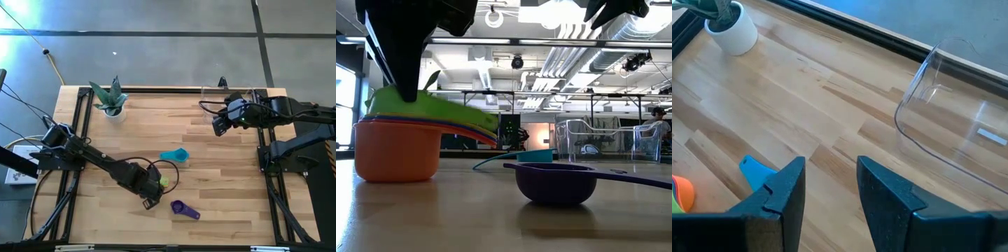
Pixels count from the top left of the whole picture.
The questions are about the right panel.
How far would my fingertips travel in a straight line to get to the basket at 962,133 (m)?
roughly 0.352 m
